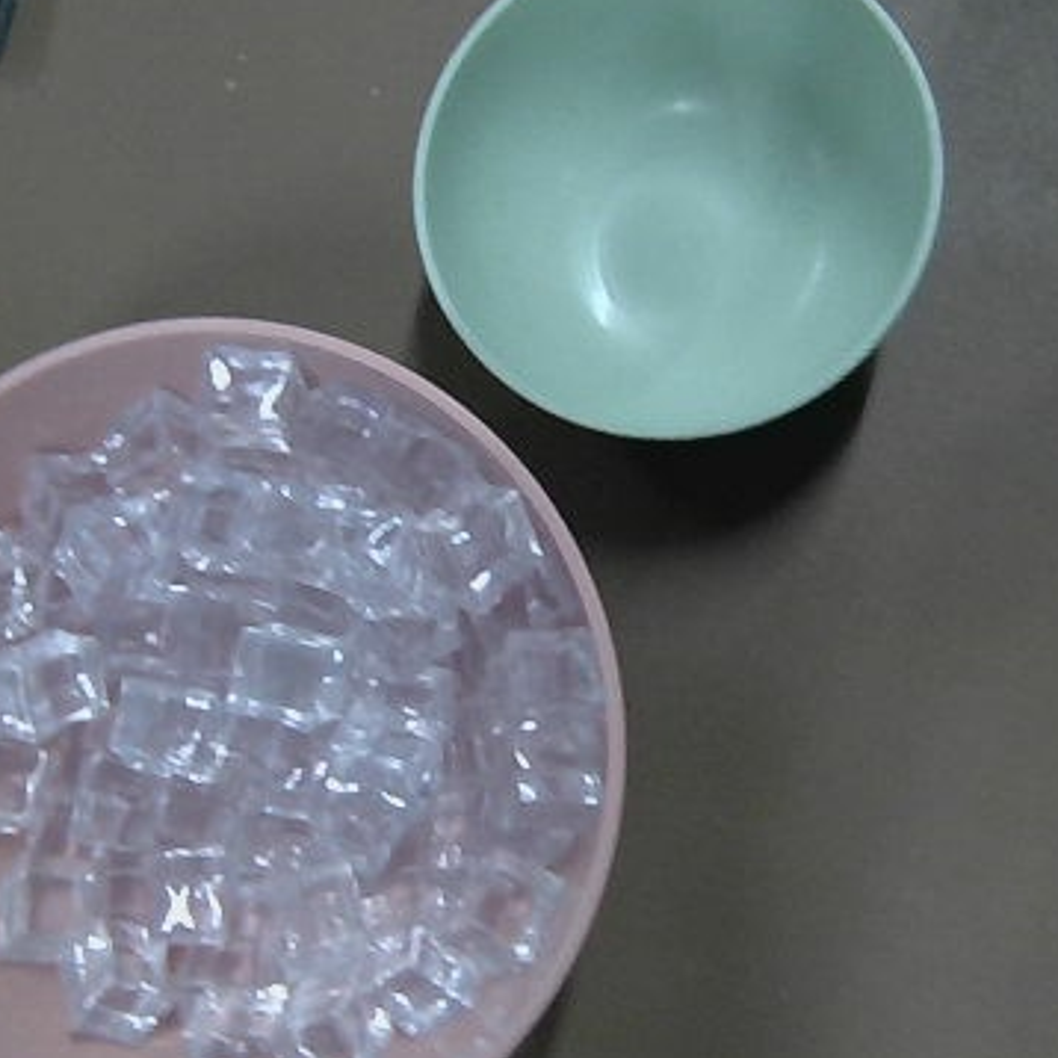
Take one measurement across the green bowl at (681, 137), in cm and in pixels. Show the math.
True size ≈ 13.6 cm
Edge pixels: (415, 180), (941, 180)
Size in pixels = 941 - 415 = 526 px
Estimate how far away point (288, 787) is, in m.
0.355
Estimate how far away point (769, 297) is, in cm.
39.4
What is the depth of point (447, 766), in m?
0.350
